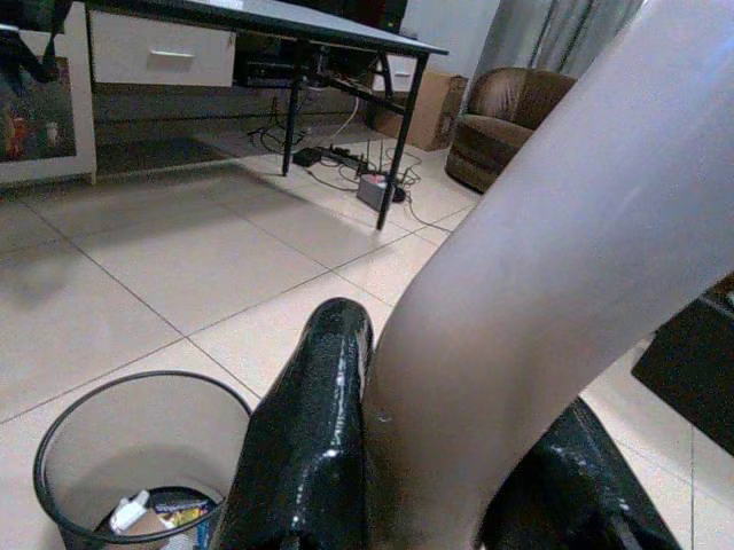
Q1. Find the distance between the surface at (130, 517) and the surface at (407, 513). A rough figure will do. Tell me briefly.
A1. Straight line: 78 cm.

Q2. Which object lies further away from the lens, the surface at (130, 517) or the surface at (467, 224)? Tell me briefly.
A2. The surface at (130, 517) is more distant.

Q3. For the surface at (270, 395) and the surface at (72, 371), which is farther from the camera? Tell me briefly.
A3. The surface at (72, 371) is further away.

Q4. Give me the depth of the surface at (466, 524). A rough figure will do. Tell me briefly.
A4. The camera is 6 cm from the surface at (466, 524).

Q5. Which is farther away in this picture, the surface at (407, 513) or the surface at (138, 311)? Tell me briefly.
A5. The surface at (138, 311) is further away.

